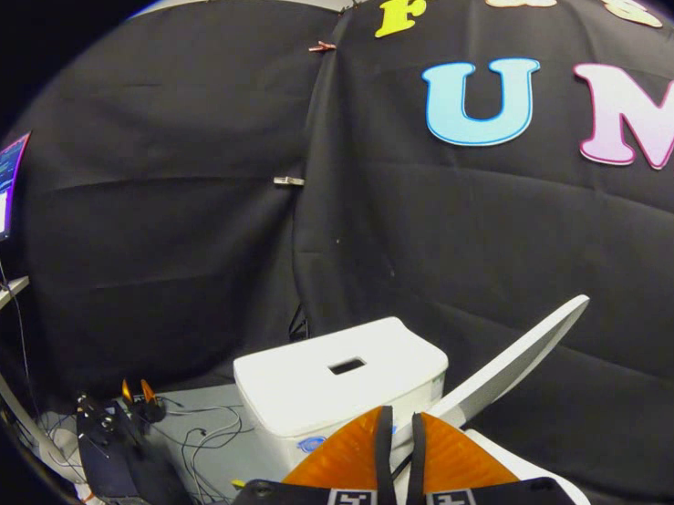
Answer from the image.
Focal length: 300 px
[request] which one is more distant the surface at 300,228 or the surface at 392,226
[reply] surface at 300,228
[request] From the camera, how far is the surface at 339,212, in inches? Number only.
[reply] 42.2
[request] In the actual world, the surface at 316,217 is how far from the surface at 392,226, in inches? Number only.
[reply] 14.2
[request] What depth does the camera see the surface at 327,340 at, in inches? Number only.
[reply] 20.1
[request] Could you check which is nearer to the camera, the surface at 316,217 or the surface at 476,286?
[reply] surface at 476,286
